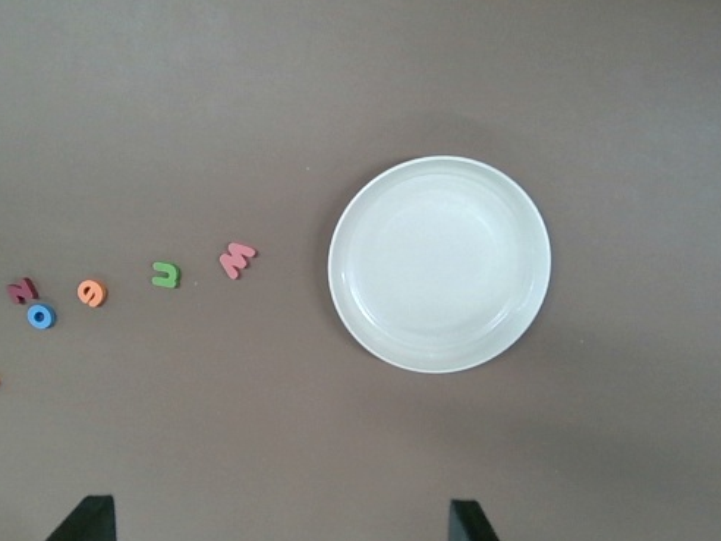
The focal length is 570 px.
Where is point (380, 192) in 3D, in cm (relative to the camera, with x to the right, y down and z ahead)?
(1.7, -6.9, 51.6)

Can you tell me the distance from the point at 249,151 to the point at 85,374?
0.949 feet

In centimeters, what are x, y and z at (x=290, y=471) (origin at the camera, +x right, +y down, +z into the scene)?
(-7.4, 21.2, 58.3)

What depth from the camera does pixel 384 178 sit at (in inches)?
19.89

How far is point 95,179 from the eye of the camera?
0.534 m

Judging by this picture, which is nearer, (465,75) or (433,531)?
(465,75)

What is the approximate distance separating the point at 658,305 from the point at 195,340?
0.445 m

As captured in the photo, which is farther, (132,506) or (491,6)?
(132,506)

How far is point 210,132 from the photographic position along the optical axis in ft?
1.720

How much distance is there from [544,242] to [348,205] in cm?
17.8

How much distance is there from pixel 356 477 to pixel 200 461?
0.551 feet

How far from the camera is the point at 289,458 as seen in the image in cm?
58.0

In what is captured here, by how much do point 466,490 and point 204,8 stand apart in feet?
1.730

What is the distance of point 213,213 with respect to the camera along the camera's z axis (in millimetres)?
537

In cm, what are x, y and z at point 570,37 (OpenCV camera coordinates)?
(17.8, -19.7, 50.4)

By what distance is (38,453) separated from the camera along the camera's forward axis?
58.8 cm

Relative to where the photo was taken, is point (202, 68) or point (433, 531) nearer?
point (202, 68)

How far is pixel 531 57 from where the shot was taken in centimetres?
50.7

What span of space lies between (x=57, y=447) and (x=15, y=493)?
0.083 metres

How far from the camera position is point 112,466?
589mm

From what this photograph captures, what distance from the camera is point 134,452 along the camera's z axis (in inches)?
23.02
